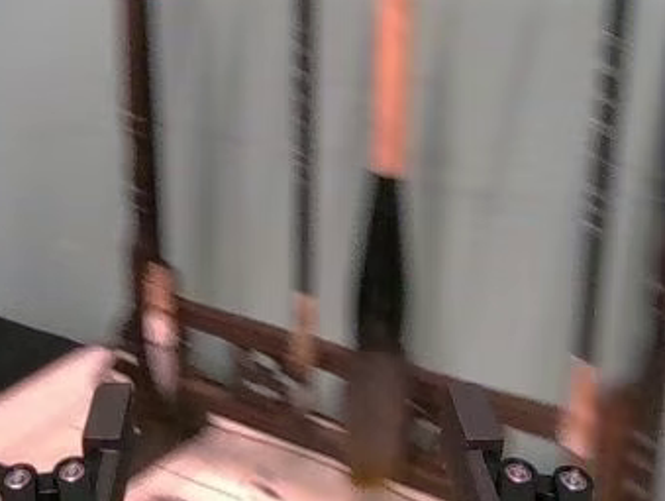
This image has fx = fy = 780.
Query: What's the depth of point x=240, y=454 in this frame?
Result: 49.3 centimetres.
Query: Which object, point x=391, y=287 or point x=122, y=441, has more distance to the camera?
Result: Point x=391, y=287.
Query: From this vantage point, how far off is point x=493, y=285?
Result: 44.2 centimetres.
